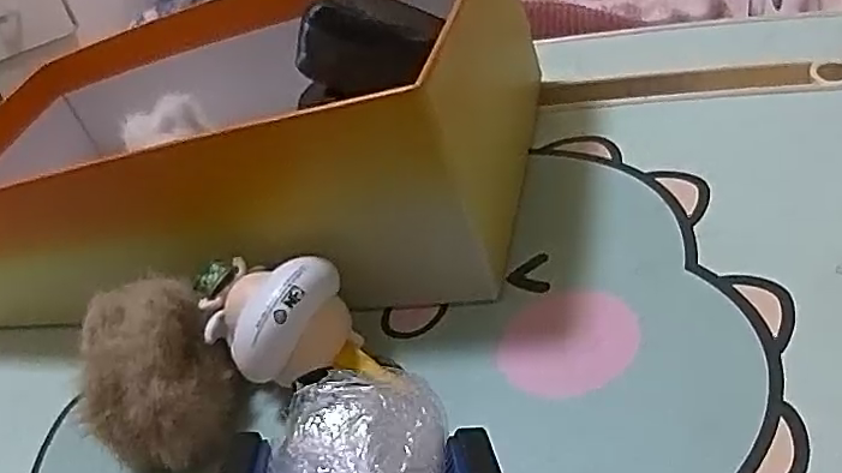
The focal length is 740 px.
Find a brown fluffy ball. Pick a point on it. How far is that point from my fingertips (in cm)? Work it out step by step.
Where the fingertips would meet: pixel (360, 465), depth ≈ 12.9 cm
Brown fluffy ball: pixel (159, 391), depth ≈ 17.9 cm
Forward = object depth - fingertip depth = 17.9 - 12.9 = 5.0 cm
Right of the fingertips ≈ -5.0 cm
Down from the fingertips ≈ -0.4 cm
Straight-line distance = √(forward² + right² + down²) = √(5.0² + (-5.0)² + (-0.4)²) = 7.1 cm
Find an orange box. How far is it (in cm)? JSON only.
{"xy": [39, 213], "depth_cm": 22.7}
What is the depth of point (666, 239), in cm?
19.2
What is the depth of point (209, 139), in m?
0.18
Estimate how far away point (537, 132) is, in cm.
25.8
